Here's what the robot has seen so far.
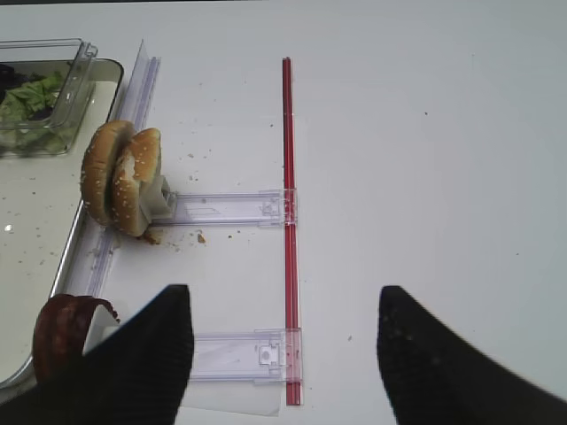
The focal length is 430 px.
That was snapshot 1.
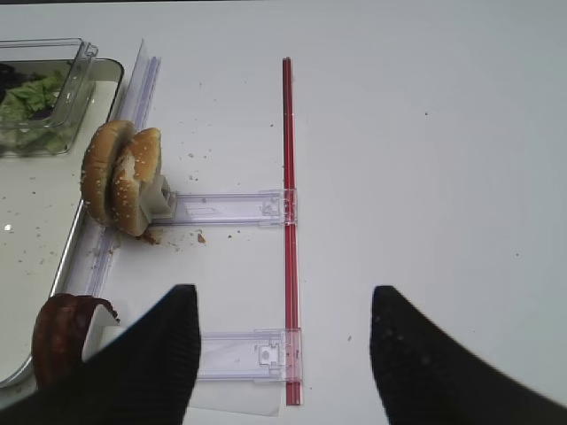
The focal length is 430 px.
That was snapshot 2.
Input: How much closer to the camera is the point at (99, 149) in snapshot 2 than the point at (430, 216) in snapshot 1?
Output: 7.2cm
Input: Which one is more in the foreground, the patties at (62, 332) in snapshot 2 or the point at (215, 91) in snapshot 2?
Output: the patties at (62, 332) in snapshot 2
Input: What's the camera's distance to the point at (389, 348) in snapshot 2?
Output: around 10.2cm
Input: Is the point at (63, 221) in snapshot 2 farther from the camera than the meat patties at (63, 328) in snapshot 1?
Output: yes
